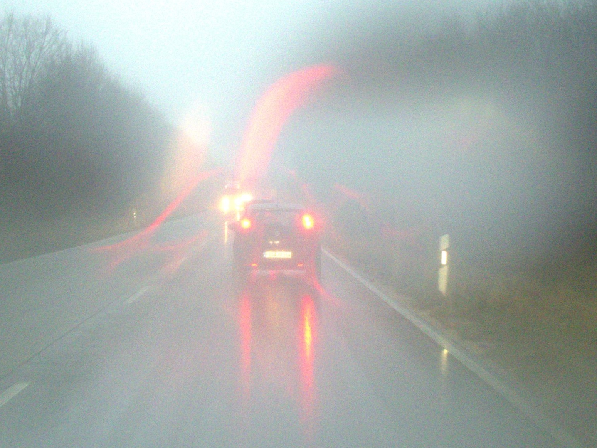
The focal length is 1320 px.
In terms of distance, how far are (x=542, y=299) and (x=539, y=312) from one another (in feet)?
7.39

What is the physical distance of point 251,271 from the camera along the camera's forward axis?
23.9 meters

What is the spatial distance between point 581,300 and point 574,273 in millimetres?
6699

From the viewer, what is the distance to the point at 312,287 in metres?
23.8

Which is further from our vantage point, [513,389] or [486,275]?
[486,275]

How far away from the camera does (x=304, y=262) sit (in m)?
23.8

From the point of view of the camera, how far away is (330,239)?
2392 cm

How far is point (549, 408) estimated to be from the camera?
10.0 meters

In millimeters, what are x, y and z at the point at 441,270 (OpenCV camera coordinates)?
(2050, 666, 19057)

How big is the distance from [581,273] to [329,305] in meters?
6.40

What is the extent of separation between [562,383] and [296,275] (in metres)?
13.0

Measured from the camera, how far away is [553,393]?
35.4 ft

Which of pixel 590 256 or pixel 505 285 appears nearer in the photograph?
pixel 505 285

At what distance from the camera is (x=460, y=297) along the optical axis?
1893cm

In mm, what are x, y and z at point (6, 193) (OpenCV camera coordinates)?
(-10877, -1130, 49017)

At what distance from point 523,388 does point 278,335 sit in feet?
42.5

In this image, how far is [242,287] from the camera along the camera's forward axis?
931 inches

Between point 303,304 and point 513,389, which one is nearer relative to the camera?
point 513,389

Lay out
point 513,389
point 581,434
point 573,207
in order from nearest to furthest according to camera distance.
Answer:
1. point 581,434
2. point 513,389
3. point 573,207

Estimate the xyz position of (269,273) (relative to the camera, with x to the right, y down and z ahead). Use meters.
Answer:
(-0.53, 0.89, 23.85)

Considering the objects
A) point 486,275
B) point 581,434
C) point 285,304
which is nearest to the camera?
point 581,434

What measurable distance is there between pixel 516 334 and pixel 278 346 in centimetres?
944

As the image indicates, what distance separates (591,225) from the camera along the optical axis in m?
28.7
